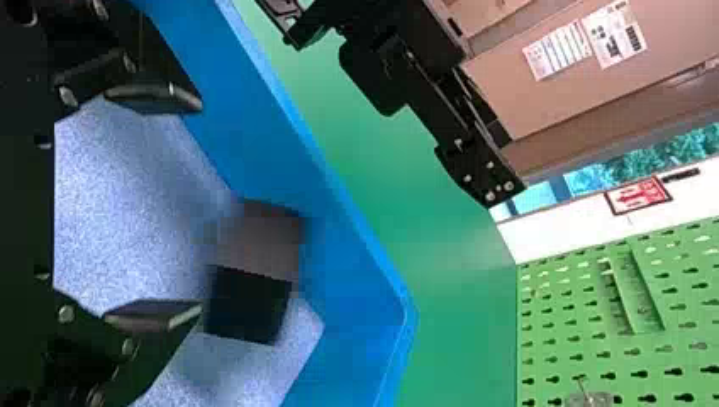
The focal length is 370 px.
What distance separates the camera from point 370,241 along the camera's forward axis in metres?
0.324

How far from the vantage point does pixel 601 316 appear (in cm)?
80.9

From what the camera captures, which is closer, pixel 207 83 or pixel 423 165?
pixel 207 83

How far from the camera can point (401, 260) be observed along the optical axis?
560 millimetres

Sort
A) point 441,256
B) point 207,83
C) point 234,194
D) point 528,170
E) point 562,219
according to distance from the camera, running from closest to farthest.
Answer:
point 207,83, point 234,194, point 441,256, point 562,219, point 528,170

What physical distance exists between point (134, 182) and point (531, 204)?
3.507 meters

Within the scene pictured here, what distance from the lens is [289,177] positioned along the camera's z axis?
30.6cm

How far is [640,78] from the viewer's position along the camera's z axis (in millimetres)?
1789

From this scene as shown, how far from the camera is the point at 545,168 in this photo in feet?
6.636

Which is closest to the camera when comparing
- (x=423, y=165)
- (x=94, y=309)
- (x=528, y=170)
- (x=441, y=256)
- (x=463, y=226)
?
(x=94, y=309)

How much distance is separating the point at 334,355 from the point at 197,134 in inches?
8.98

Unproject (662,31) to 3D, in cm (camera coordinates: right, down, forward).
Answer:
(139.8, -81.7, 168.3)

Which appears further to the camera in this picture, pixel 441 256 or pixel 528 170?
pixel 528 170

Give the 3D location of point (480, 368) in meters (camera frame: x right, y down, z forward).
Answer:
(0.216, 0.293, 0.658)

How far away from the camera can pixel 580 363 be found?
740mm

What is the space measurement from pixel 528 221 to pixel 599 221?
0.859 ft

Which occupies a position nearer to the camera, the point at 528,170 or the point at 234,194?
the point at 234,194

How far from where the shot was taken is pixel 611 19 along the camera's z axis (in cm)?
172.2

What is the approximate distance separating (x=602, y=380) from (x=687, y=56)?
1794 mm

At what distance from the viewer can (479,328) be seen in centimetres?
71.1

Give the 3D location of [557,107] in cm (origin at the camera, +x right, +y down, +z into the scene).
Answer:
(105.3, -53.5, 195.7)

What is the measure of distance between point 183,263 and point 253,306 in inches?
2.57

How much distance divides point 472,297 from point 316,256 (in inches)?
19.79
